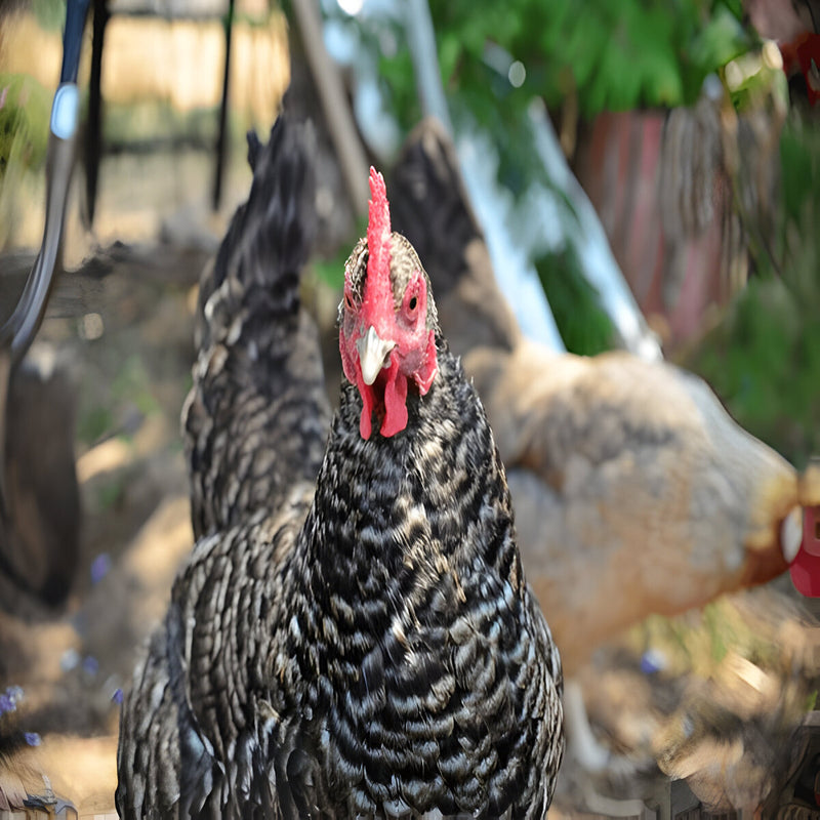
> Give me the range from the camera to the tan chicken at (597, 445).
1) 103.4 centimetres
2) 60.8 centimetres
2)
